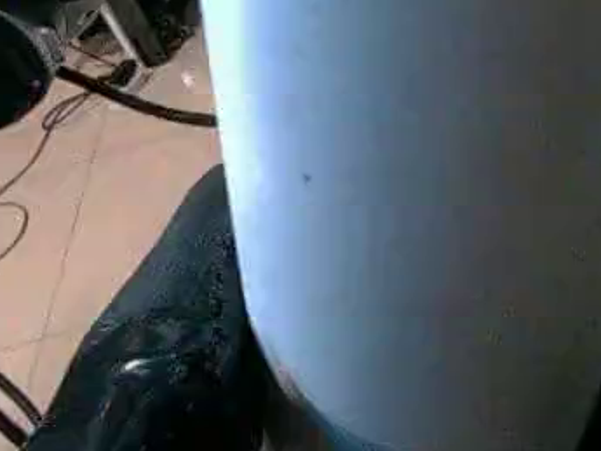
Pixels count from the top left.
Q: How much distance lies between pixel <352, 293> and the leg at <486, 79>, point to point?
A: about 0.023 meters
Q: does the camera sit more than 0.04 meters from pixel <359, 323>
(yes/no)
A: yes
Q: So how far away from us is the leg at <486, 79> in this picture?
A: about 0.045 meters
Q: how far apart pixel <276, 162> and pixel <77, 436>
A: about 0.028 meters
